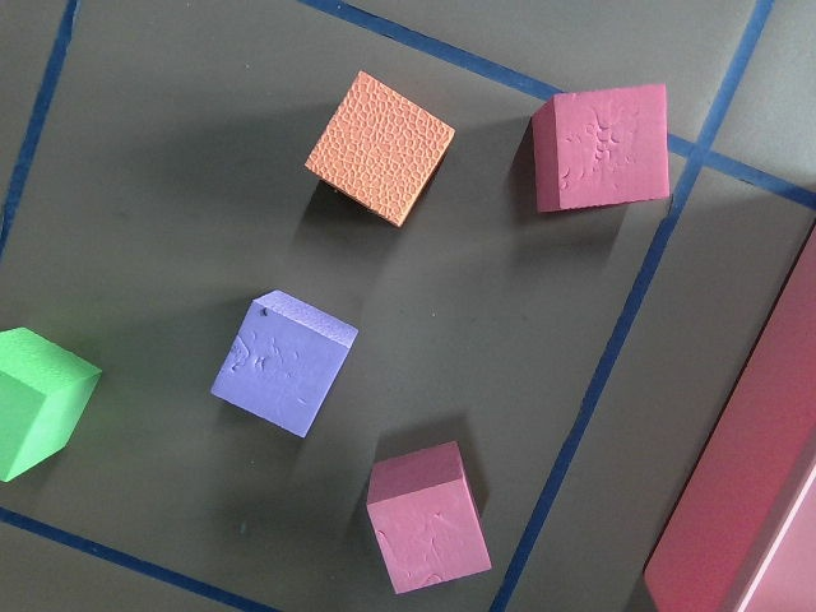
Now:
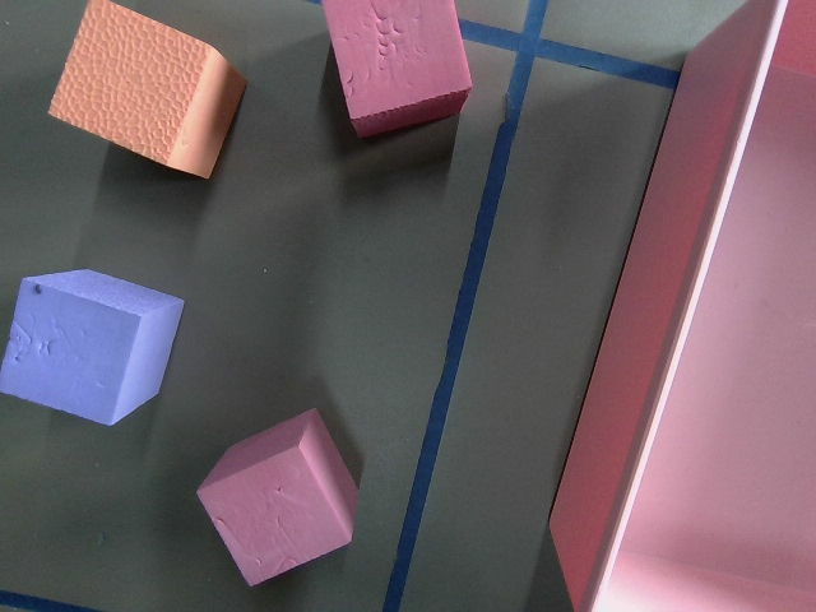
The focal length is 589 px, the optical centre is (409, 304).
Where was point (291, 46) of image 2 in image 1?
[492, 125]
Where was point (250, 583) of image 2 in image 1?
[397, 591]
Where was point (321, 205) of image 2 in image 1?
[494, 266]
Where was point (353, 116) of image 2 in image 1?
[563, 206]
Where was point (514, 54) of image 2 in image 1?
[685, 160]
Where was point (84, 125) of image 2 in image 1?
[334, 180]
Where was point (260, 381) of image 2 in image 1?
[411, 410]
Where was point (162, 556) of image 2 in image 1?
[295, 551]
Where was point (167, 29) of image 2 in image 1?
[419, 111]
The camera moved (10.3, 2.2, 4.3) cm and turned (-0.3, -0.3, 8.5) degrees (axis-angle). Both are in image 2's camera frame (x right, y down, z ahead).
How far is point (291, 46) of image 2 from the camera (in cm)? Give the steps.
In image 1: (492, 125)
Lens distortion: small
Corrected for the turn = (492, 125) rotated by (0.3, 0.3, -8.5) degrees = (468, 111)
Shift in x = 468 - 291 = 177 px
Pixels from centre = 468 - 409 = 59 px
Depth = (focal length * move right - pixels from centre * move ahead) / shift = (589 * 10.3 - 59 * 4.3) / 177 = (6066.7 - 253.7) / 177 = 5813 / 177 = 32.8 cm
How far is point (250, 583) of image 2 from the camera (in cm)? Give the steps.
In image 1: (397, 591)
Lens distortion: small
Corrected for the turn = (397, 591) rotated by (0.3, 0.3, -8.5) degrees = (442, 586)
Shift in x = 442 - 250 = 192 px
Pixels from centre = 442 - 409 = 33 px
Depth = (focal length * move right - pixels from centre * move ahead) / shift = (589 * 10.3 - 33 * 4.3) / 192 = (6066.7 - 141.9) / 192 = 5924.8 / 192 = 30.9 cm
